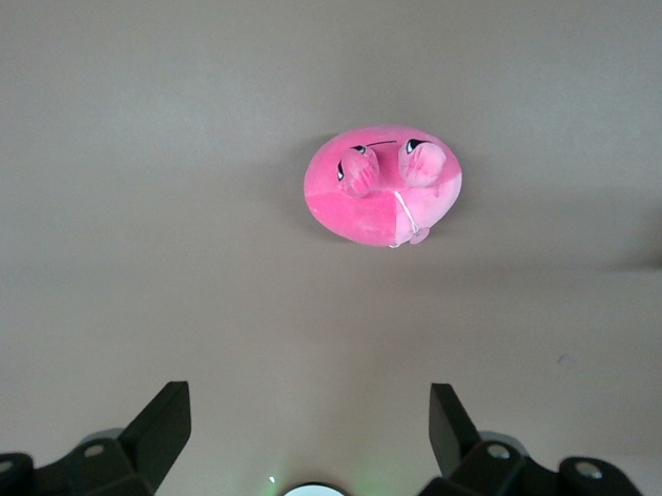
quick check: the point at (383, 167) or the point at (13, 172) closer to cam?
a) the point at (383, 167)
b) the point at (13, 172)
a

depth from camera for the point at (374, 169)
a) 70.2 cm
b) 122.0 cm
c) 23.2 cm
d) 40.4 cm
d

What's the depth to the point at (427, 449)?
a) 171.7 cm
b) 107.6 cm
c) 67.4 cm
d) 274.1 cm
c

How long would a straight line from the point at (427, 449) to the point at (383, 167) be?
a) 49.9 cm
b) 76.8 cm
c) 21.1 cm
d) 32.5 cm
a

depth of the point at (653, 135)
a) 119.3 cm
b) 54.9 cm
b

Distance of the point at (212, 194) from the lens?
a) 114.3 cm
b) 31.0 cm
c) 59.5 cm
c

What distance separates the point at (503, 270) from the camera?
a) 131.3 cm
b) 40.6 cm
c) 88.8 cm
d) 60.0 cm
d

